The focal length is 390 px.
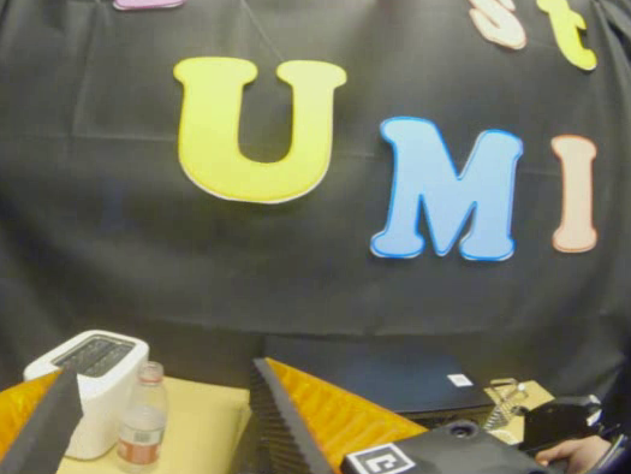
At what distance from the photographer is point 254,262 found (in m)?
0.765

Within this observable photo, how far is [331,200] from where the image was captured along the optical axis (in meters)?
0.773

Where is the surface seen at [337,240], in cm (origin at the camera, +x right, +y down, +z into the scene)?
(4.5, 0.7, 78.3)

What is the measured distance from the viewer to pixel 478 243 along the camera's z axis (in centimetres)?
82.0

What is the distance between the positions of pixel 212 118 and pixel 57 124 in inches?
13.90

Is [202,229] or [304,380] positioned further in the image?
[202,229]

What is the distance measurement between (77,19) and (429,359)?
3.731 ft

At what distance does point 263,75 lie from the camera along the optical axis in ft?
2.444

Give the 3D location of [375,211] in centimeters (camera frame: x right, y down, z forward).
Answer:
(12.6, -5.6, 79.0)

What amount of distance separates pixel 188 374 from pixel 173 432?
0.230 meters

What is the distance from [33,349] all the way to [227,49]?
3.161 ft

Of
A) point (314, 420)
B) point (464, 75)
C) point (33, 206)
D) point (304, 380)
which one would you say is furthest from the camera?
point (464, 75)

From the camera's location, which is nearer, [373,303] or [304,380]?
[304,380]

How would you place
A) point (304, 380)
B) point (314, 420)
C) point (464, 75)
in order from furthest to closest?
point (464, 75) → point (304, 380) → point (314, 420)

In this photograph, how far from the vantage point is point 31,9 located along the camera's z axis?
618mm

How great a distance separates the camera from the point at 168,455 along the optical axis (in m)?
0.514

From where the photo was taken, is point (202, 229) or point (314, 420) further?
point (202, 229)

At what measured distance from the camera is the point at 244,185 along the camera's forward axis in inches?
29.02

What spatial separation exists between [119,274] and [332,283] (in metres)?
0.442

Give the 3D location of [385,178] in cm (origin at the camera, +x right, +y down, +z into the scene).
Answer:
(15.0, -12.9, 78.9)

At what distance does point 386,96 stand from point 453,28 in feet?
1.023

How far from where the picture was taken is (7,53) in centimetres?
60.1

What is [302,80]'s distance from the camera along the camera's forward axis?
2.445 feet
